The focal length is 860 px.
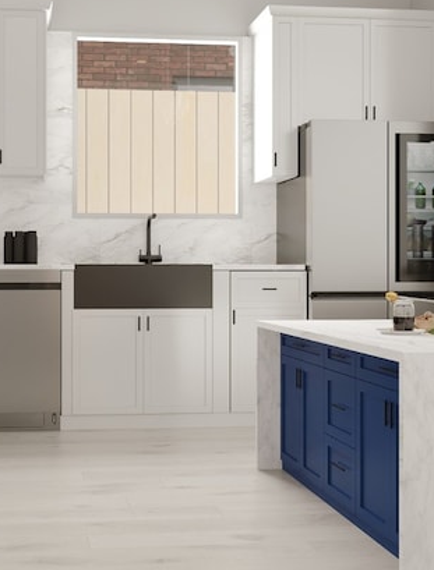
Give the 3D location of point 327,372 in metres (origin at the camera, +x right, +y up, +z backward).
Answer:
(0.42, -0.34, -3.36)

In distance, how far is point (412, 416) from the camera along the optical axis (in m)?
2.47

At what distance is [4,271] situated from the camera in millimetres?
4894

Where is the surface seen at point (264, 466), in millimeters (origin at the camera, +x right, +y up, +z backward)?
(220, -850, -4019)

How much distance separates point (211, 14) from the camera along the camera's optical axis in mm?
5779

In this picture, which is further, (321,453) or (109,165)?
(109,165)

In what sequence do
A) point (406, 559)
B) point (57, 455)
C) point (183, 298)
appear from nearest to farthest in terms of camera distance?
point (406, 559)
point (57, 455)
point (183, 298)

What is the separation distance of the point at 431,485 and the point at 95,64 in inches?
160

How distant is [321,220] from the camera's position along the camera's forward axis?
5.16 m

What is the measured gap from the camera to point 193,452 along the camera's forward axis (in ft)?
14.5

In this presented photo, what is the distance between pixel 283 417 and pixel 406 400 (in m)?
1.54

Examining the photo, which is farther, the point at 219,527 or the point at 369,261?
the point at 369,261

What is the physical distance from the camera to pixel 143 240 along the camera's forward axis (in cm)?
567

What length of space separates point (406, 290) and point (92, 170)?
2.15 metres

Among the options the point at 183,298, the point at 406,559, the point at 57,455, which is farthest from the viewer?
the point at 183,298

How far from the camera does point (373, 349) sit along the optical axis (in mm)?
2703

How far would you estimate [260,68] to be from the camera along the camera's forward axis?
18.5 ft

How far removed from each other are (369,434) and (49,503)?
4.24 feet

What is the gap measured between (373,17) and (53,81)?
81.0 inches

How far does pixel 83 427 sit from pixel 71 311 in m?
0.69

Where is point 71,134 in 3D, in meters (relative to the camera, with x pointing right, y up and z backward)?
(-0.95, 0.98, -5.60)

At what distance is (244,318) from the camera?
522 centimetres

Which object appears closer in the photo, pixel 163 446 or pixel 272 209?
pixel 163 446
